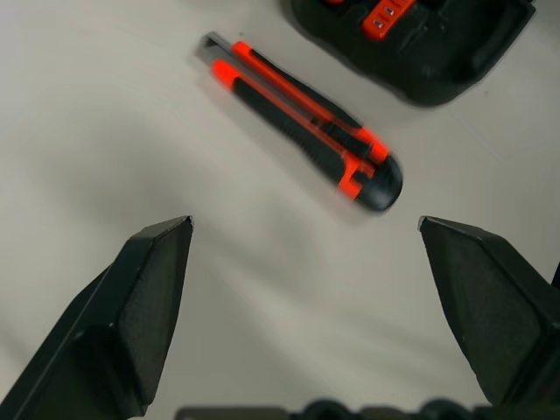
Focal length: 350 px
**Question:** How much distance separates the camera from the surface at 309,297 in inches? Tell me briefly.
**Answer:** The camera depth at the surface at 309,297 is 7.3 inches.

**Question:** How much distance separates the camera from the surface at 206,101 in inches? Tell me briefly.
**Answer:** The camera depth at the surface at 206,101 is 8.4 inches.

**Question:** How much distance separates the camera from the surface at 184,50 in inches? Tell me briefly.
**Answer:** The camera depth at the surface at 184,50 is 8.7 inches.

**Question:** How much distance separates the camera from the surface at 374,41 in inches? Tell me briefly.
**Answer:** The camera depth at the surface at 374,41 is 8.5 inches.

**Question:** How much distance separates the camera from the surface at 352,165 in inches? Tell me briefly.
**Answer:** The camera depth at the surface at 352,165 is 7.7 inches.

